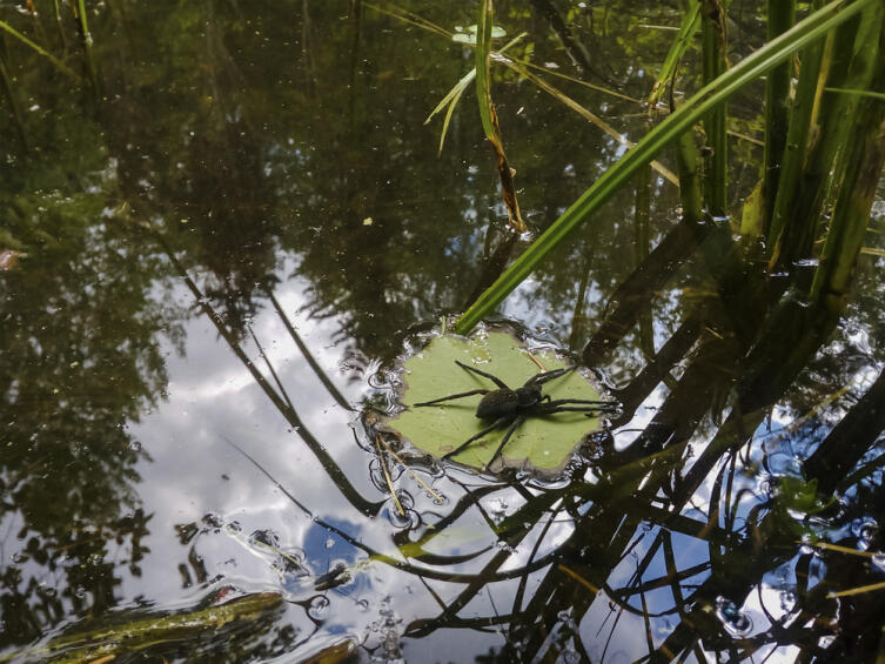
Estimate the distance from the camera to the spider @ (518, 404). 27.1 cm
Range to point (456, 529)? 25.0 cm
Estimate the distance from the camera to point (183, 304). 31.7 cm
